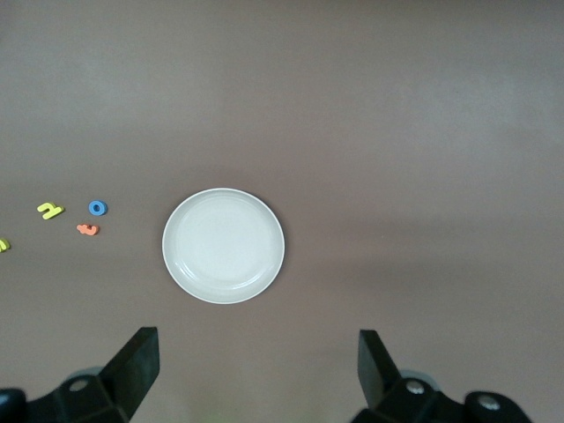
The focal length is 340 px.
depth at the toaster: Not visible
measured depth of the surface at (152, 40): 51.2 cm
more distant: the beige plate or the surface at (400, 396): The beige plate
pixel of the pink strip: Not found
